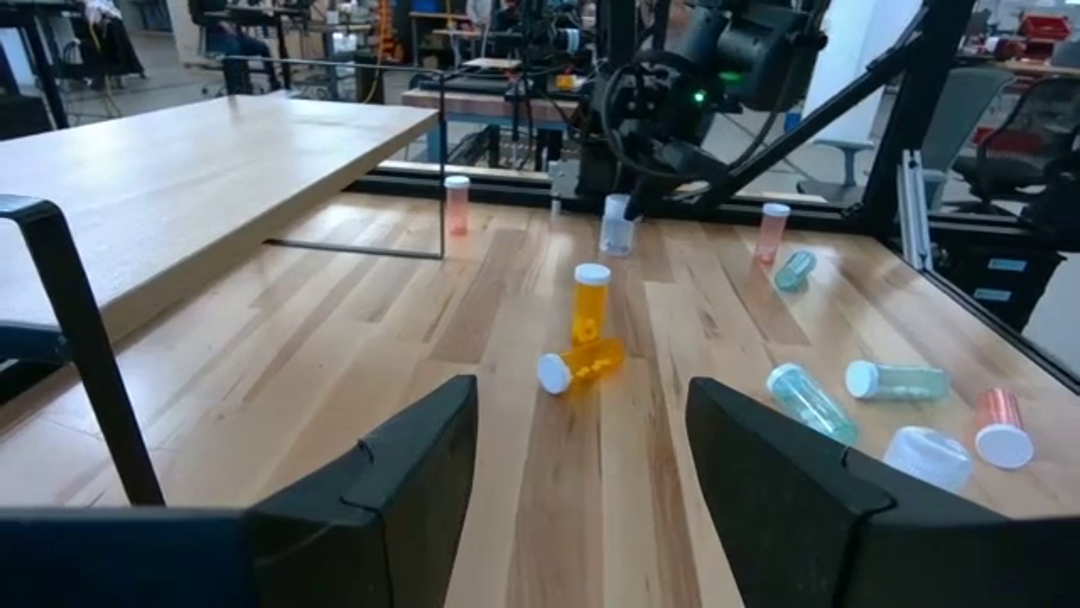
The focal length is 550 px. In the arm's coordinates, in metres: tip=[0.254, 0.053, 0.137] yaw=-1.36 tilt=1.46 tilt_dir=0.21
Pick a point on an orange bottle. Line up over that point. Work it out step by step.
Orange bottle: pixel (591, 301)
Spot straight below the gripper: below the picture
Error right in the picture ≈ 0.030 m
Error up in the picture ≈ 0.286 m
Picture right, in the arm's axes = (cos(yaw), sin(yaw)) = (cos(-1.36), sin(-1.36)) = (0.209, -0.978)
Picture up, in the arm's axes = (-sin(yaw), cos(yaw)) = (0.978, 0.209)
Move = error right × picture right + error up × picture up = 0.030 × (0.209, -0.978) + 0.286 × (0.978, 0.209) = (0.286, 0.030) m
Target = tip + move = (0.254, 0.053) + (0.286, 0.030) = (0.540, 0.083) m
Distance to move = √(0.286² + 0.030²) = 0.288 m
Lined up before the move (within 0.02 m)? 0.288 ≥ 0.02, so no
